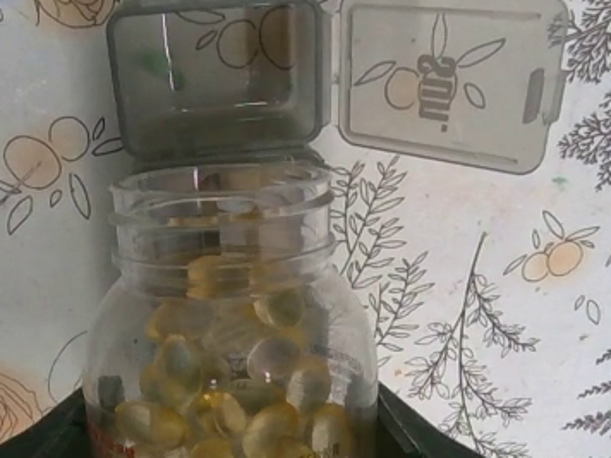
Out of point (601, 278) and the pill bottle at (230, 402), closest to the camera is the pill bottle at (230, 402).
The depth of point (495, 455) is 21 centimeters.
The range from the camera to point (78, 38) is 14 centimeters.
